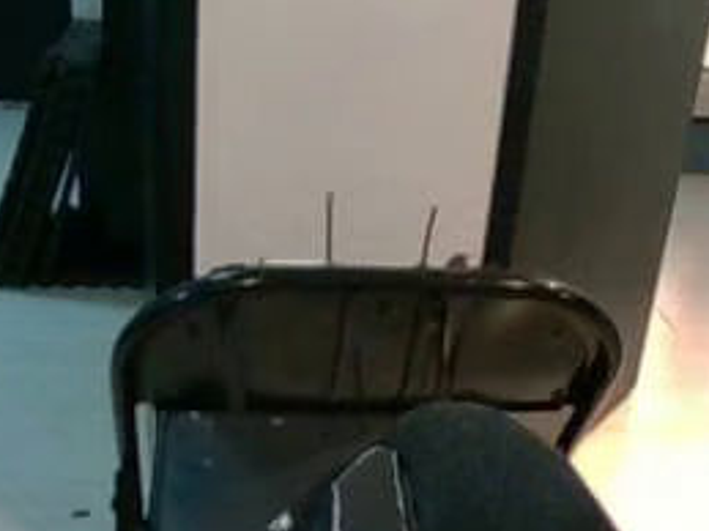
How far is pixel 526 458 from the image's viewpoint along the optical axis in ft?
0.328

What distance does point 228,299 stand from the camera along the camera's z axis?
0.884 metres

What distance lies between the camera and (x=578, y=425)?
38.46 inches

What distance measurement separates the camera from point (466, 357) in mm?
925

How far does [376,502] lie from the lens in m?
0.093

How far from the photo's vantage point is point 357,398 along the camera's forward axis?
3.144 feet

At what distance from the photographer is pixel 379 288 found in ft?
2.880

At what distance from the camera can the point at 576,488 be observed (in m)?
0.097
